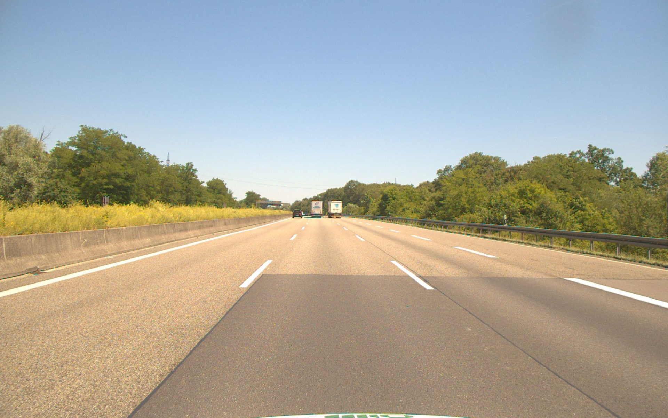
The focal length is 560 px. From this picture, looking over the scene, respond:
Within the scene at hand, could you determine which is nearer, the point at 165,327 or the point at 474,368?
the point at 474,368

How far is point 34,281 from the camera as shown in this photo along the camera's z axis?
37.4ft

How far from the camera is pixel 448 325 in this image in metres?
7.56

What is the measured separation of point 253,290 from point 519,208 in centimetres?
3520

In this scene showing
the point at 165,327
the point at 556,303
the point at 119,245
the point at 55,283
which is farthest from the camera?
the point at 119,245

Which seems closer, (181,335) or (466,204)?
(181,335)

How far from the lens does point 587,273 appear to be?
14321mm

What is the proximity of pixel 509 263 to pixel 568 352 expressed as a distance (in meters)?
11.2

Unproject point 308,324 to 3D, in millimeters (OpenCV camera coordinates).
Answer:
(-417, 1530, 7602)

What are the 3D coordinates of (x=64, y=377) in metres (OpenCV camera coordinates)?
(-2.48, 1.47, 5.05)

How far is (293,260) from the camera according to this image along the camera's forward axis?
56.2 feet

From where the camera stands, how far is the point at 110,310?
832 centimetres

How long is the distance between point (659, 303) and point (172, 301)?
27.3 feet

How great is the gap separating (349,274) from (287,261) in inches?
139

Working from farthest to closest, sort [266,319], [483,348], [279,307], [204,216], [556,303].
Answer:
[204,216]
[556,303]
[279,307]
[266,319]
[483,348]

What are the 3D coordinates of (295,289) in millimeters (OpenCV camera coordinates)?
(-835, 1522, 10713)

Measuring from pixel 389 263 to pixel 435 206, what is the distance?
40826mm

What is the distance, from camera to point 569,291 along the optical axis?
11.0 meters

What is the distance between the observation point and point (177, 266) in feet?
48.5

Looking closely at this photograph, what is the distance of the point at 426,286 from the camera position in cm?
1141

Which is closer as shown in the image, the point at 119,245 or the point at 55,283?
the point at 55,283

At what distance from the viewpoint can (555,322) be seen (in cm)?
790

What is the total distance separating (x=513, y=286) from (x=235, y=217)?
37.0 metres
